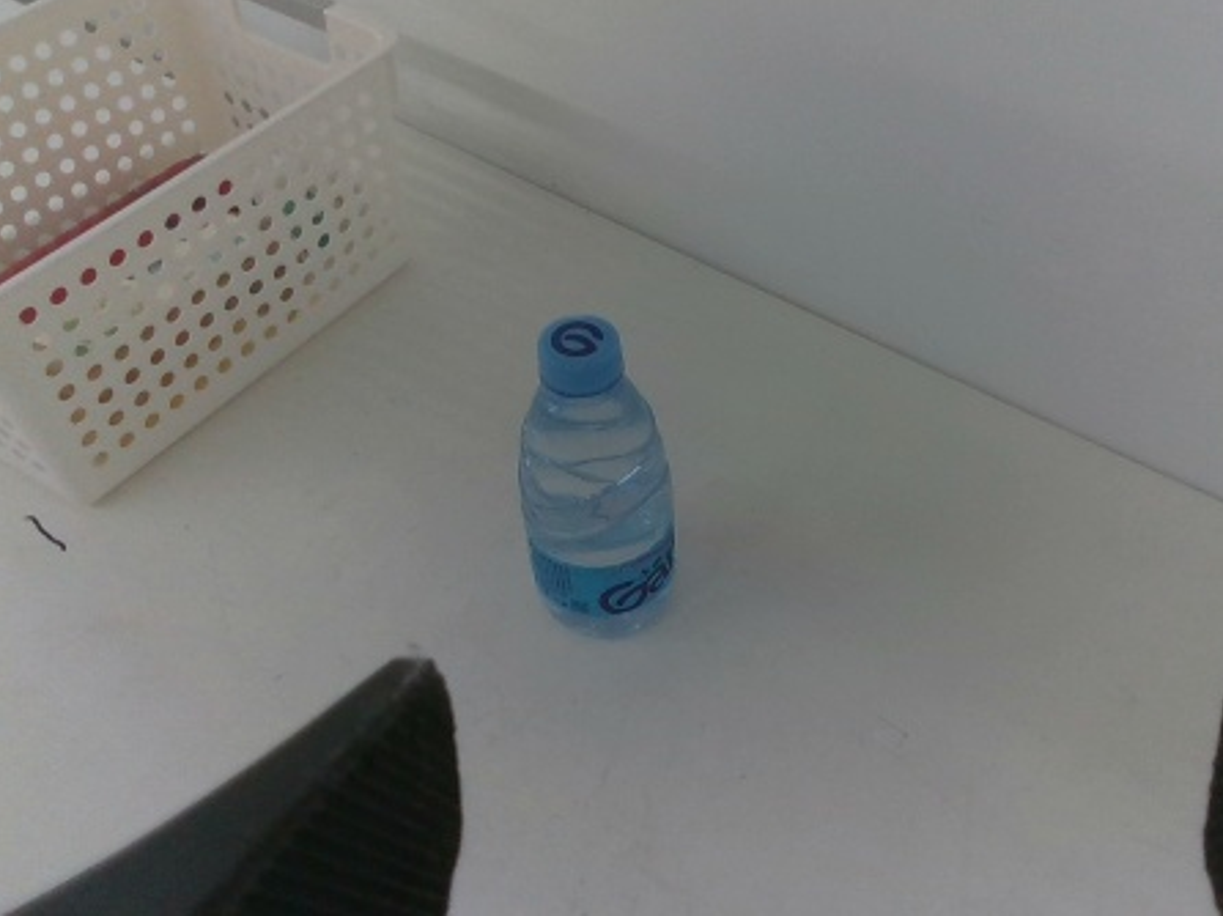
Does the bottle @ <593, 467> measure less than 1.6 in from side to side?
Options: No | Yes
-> No
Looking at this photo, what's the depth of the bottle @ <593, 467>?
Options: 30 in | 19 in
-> 19 in
